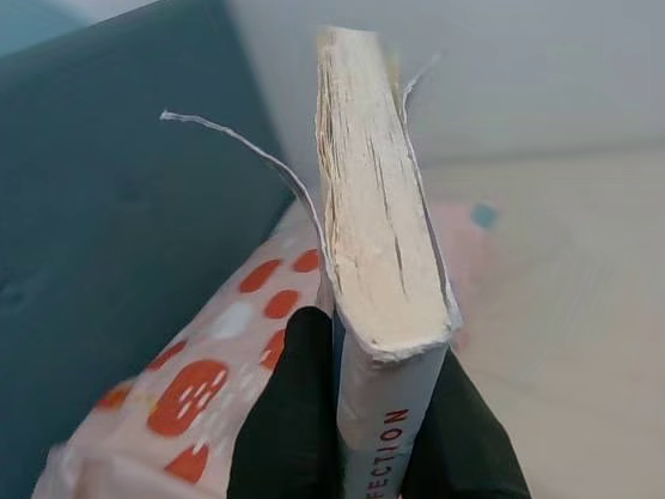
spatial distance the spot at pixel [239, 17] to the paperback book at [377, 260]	95.8 centimeters
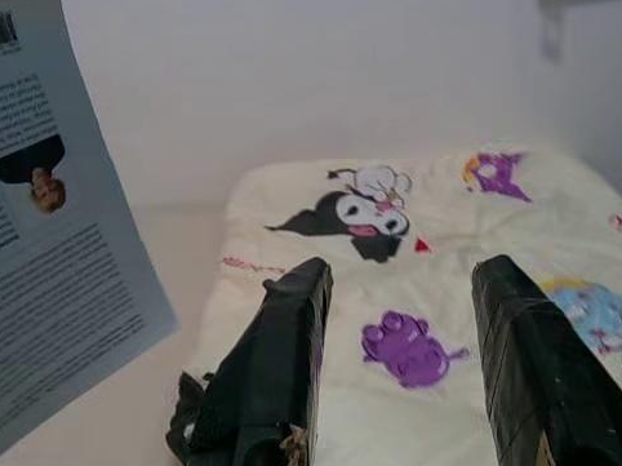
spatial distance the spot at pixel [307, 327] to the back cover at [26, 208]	18.6 centimeters
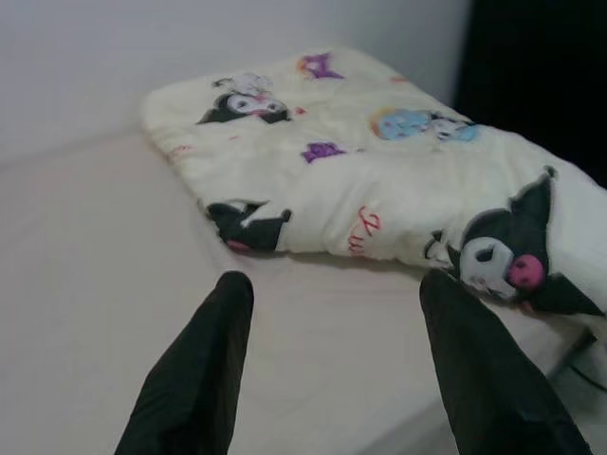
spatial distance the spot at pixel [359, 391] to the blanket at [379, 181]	26.4 centimeters
